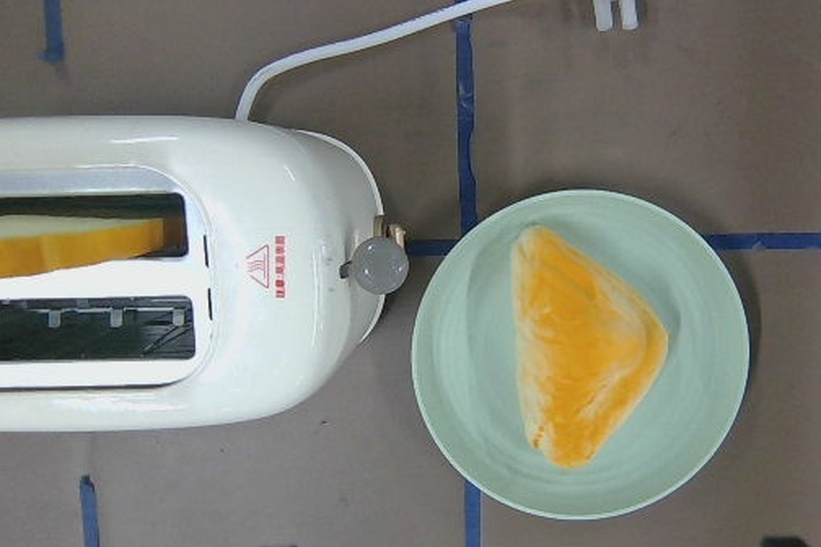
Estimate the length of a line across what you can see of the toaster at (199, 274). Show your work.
Physical size ~ 13.7 cm
Edge pixels: (31, 274), (404, 274)
Size in the image = 404 - 31 = 373 px
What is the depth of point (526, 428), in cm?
44.6
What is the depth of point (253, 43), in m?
0.446
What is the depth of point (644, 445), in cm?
46.8
